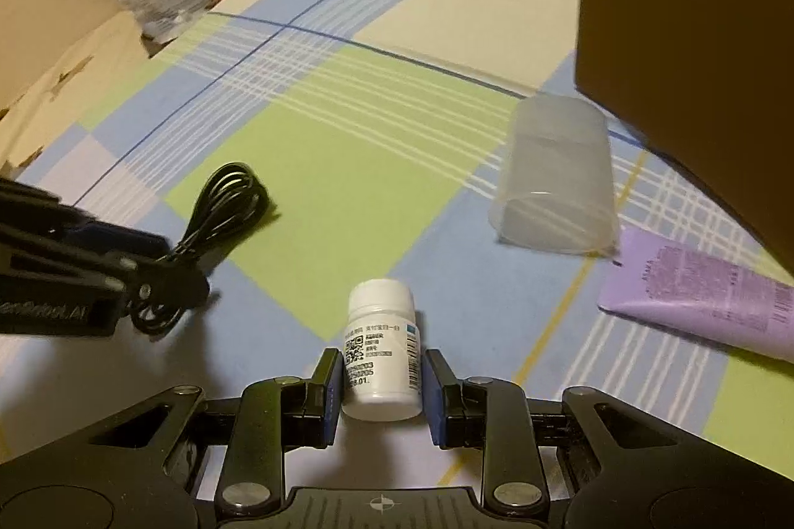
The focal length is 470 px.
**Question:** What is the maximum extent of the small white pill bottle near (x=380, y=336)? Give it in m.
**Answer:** 0.045 m.

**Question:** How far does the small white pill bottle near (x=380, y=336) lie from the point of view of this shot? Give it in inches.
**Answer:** 5.4 in.

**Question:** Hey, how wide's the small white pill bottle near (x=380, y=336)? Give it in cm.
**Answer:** 2.3 cm.

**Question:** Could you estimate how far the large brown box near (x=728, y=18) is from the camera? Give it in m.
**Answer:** 0.124 m.

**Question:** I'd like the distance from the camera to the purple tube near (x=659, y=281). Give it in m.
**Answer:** 0.161 m.

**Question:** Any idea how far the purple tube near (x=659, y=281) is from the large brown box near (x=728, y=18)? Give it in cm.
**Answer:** 11.0 cm.

